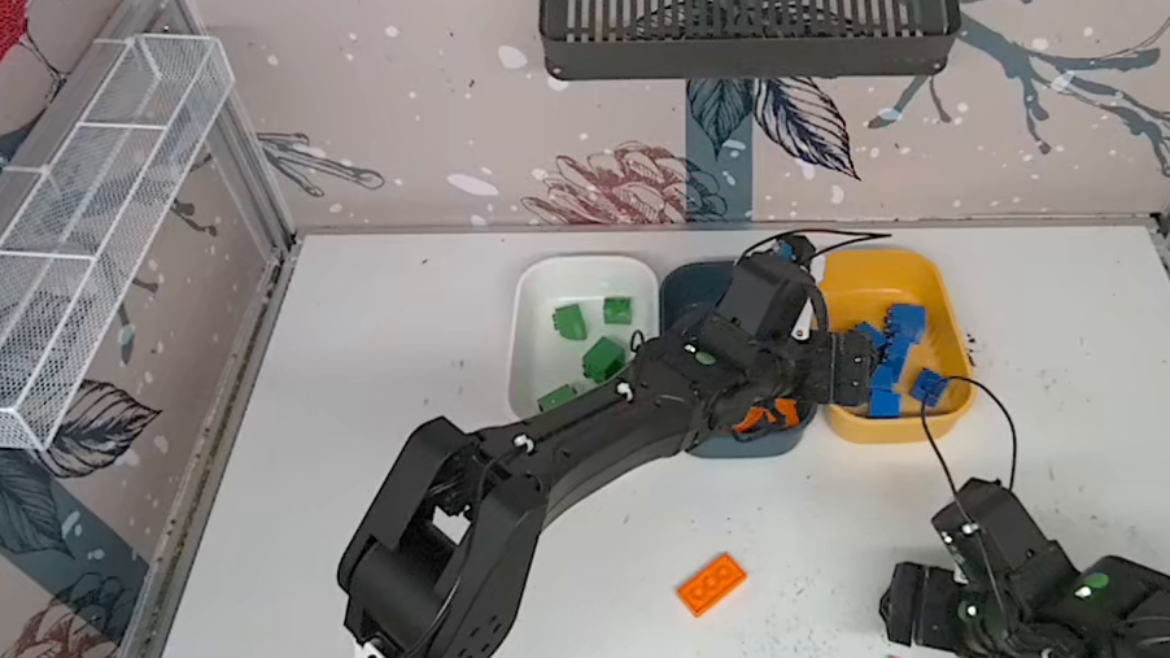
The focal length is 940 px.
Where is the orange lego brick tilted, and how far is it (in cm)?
(720, 578), 92.0 cm
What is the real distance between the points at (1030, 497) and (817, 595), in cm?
25.3
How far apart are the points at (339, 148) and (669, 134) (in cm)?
41.7
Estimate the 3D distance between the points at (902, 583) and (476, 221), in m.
0.749
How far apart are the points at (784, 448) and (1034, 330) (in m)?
0.356
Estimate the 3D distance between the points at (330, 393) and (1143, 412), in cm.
91.7
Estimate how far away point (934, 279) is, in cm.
110.0
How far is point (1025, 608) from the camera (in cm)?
66.4
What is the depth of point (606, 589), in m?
0.914
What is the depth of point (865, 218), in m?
1.271
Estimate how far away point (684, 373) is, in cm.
68.6
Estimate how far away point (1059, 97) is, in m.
1.137
